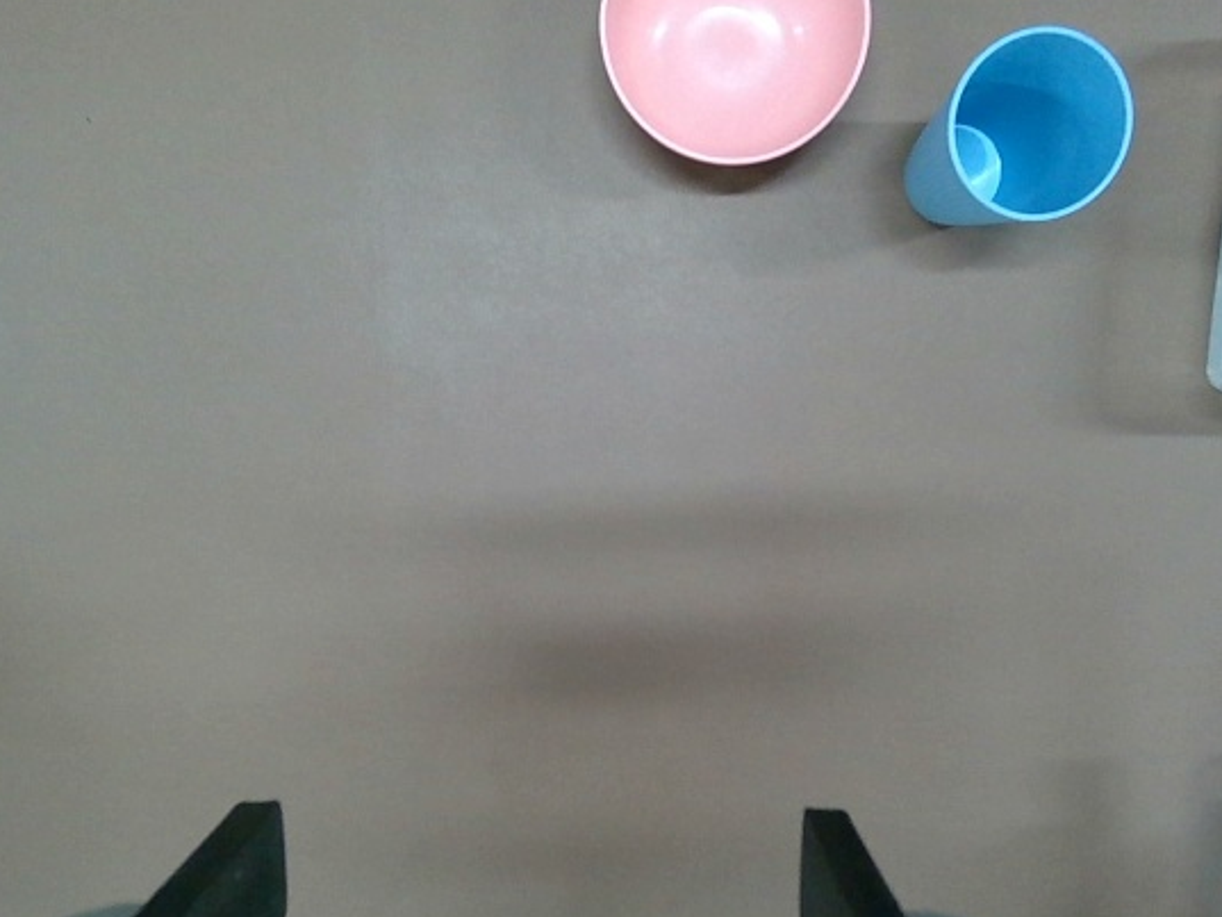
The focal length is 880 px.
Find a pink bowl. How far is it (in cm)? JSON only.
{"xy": [731, 53], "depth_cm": 47.6}
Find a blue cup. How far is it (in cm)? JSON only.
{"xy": [1025, 144], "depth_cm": 46.6}
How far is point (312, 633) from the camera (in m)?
0.543
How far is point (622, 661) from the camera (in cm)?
54.4
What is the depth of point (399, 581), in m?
0.537
